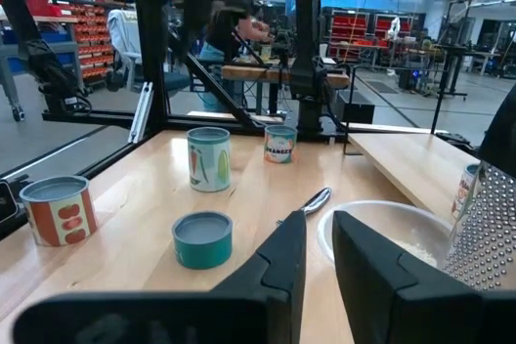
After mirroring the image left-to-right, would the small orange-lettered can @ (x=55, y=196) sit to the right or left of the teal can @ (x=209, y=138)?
Right
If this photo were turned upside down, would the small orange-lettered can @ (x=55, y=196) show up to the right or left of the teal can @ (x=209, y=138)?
Right
